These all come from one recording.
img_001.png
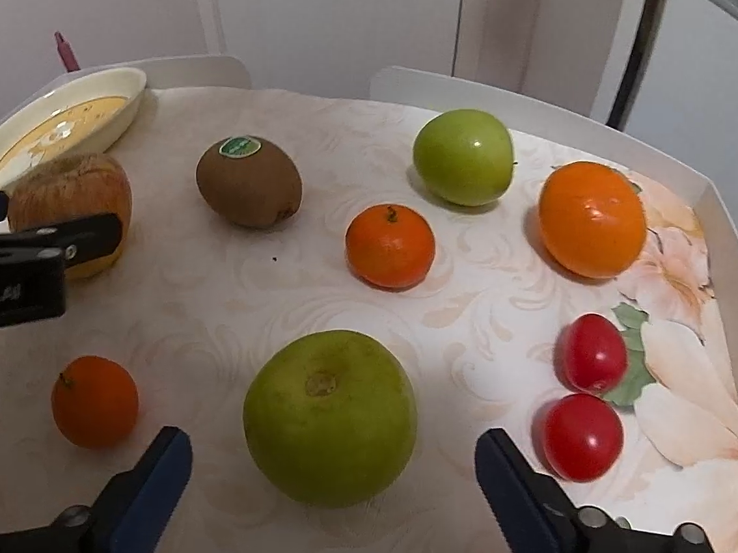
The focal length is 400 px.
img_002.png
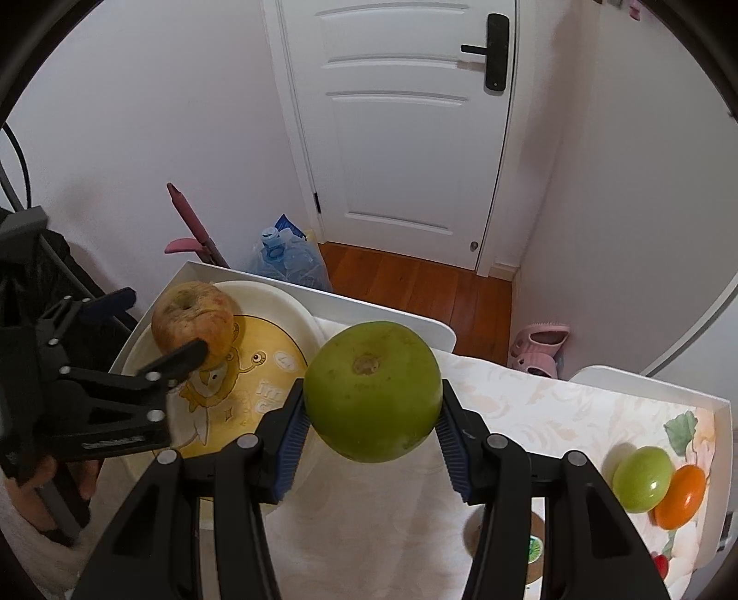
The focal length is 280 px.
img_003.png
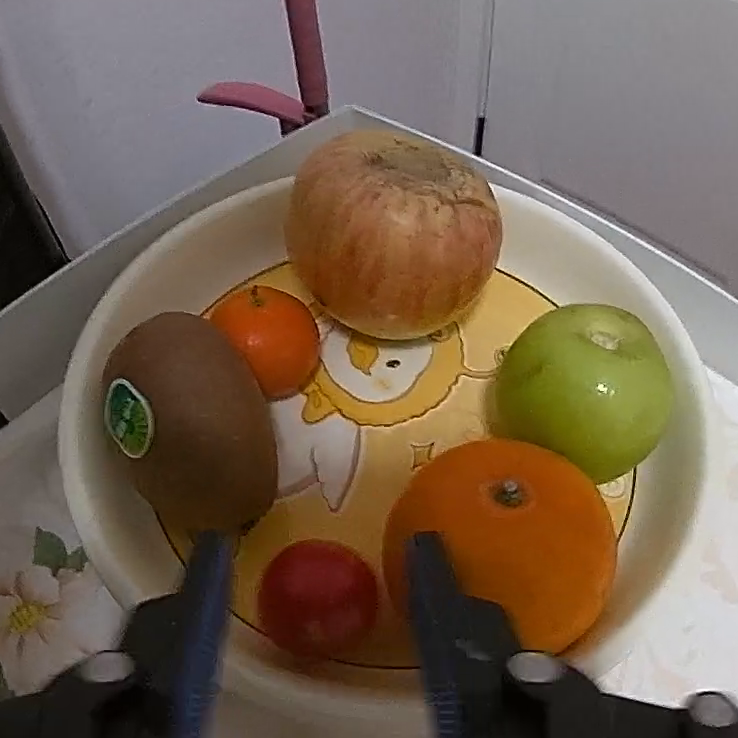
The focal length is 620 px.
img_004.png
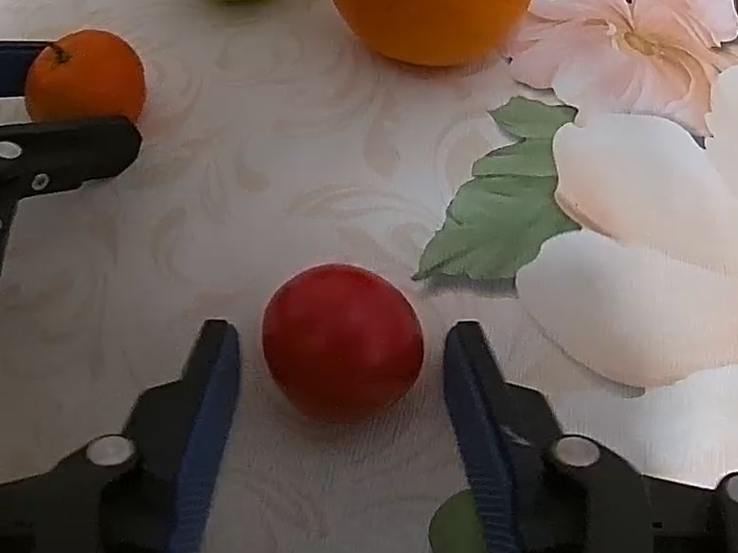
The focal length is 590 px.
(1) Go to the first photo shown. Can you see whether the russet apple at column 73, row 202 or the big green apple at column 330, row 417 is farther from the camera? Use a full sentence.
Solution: Between the russet apple at column 73, row 202 and the big green apple at column 330, row 417, the greater distance from the camera belongs to the russet apple.
